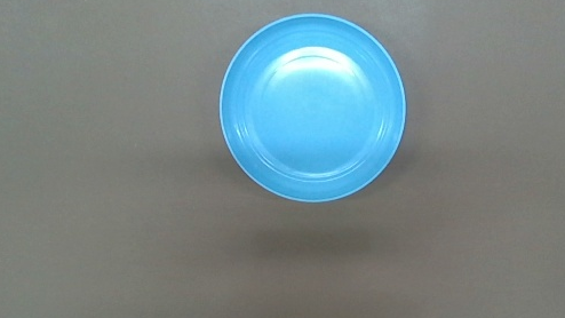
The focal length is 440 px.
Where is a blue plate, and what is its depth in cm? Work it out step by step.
Position in the image: (312, 109)
Opposite edges: (313, 14), (313, 201)
Size in the image = 201 - 14 = 187 px
Actual size ≈ 19.8 cm
Distance from the camera = focal length × actual size / size in the image = 440 × 19.8 / 187 = 46.6 cm
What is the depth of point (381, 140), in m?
0.49
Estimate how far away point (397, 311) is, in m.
0.56
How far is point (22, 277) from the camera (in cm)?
54.8
